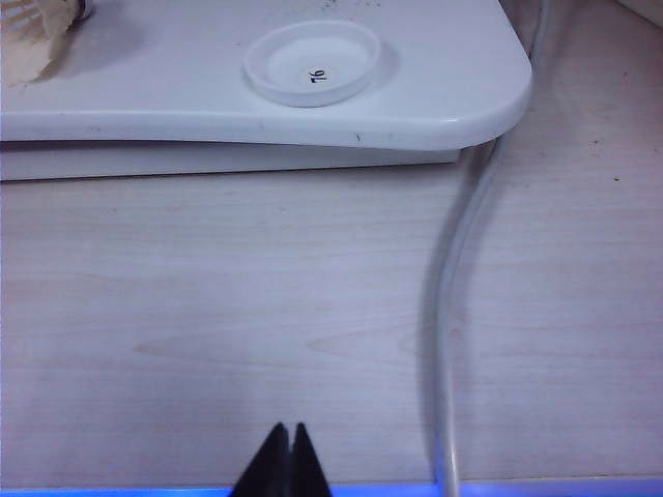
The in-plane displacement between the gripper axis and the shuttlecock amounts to 6 inches left and 2 inches up.
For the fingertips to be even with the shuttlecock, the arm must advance 9 inches.
